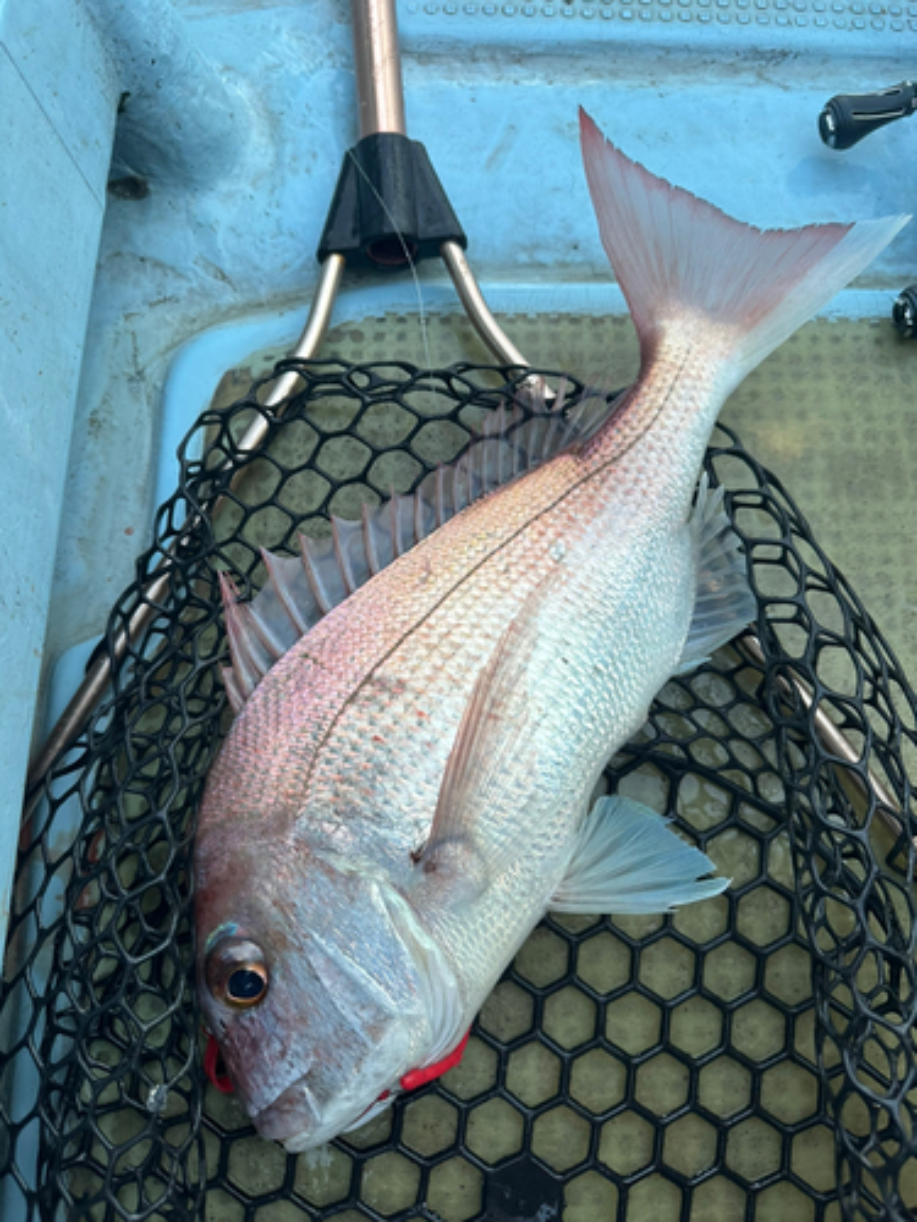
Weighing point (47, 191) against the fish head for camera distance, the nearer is the fish head.
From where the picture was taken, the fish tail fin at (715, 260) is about eight hundred ten millimetres away.
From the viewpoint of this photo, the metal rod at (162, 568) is seven hundred ninety-one millimetres away.
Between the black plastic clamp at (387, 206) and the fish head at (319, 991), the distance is four hundred forty-four millimetres.
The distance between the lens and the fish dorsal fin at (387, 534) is seven hundred seventy-six millimetres.
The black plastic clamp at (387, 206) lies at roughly eight hundred ninety-five millimetres from the camera.
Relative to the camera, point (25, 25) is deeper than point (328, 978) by one hundred fifteen millimetres.
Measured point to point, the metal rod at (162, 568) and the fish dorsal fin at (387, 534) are one hundred thirteen millimetres apart.
